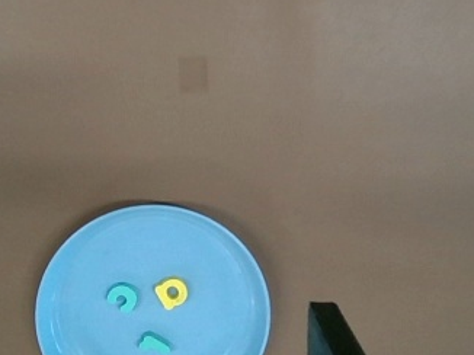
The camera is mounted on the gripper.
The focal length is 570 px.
lateral move to align with the blue plate at column 66, row 346: 9.1 cm left
fingers to the blue plate at column 66, row 346 forward along the tool axis: 31.6 cm
up/down move to align with the blue plate at column 66, row 346 (tool frame): 17.9 cm down
